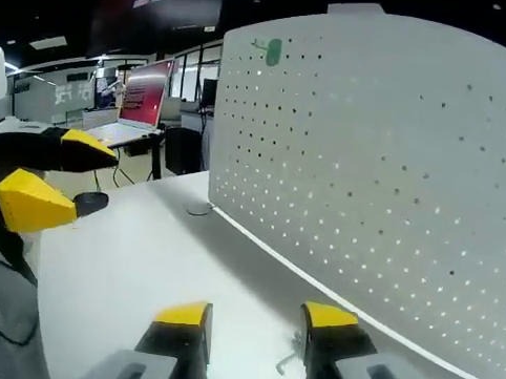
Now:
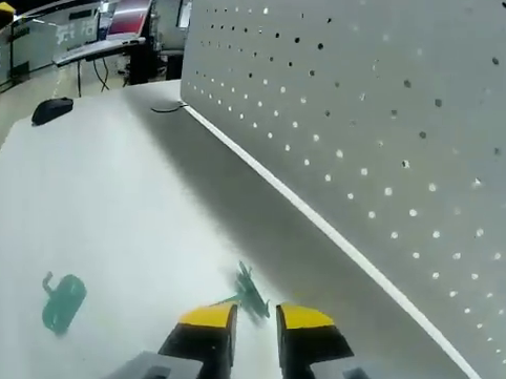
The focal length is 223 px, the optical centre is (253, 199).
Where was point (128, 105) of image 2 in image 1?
[162, 203]
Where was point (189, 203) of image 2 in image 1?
[249, 298]
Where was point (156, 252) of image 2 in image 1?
[238, 335]
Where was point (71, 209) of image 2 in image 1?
[157, 309]
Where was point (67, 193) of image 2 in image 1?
[146, 296]
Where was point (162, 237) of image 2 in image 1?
[238, 325]
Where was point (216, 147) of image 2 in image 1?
[253, 249]
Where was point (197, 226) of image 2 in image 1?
[260, 314]
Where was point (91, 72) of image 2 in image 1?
hidden
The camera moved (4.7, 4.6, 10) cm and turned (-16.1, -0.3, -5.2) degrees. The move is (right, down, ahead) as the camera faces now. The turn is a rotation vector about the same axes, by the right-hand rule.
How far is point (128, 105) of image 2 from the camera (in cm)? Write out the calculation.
In image 1: (162, 203)
Lens distortion: too large to triangulate
Depth by eye ≈ 34.7 cm
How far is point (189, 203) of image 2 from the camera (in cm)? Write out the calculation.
In image 1: (249, 298)
Lens distortion: too large to triangulate
Depth by eye ≈ 20.1 cm
